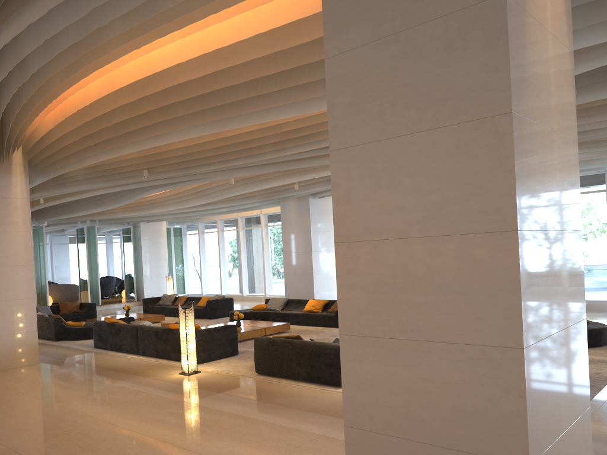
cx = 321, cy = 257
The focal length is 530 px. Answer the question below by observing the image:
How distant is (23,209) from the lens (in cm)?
984

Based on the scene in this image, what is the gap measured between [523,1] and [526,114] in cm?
64

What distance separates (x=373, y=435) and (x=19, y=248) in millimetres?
8796

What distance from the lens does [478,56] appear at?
2870 mm

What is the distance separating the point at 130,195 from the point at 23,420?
8.79m

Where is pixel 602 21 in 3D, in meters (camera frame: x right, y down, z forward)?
(2.42, -2.04, 4.53)

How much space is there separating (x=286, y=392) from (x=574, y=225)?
448 cm

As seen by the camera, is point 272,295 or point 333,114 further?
point 272,295

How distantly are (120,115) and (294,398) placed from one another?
4.44m

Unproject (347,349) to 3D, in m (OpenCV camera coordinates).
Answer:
(0.17, 0.62, 3.55)

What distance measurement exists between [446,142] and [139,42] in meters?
3.61

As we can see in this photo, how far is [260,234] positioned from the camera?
2132 cm

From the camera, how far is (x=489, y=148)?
2853 mm

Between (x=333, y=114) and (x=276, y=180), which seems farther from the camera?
(x=276, y=180)

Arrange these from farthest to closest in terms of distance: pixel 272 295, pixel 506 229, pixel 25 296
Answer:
pixel 272 295 > pixel 25 296 > pixel 506 229

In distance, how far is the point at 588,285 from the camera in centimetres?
1348

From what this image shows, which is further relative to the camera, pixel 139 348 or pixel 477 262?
pixel 139 348

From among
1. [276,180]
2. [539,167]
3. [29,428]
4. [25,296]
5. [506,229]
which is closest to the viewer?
[506,229]

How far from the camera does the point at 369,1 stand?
3319 mm

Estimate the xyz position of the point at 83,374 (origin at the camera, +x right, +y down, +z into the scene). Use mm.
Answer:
(-3978, 1946, 8792)

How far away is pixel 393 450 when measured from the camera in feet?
10.9

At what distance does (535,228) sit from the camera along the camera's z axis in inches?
117

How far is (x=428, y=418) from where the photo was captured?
3162mm
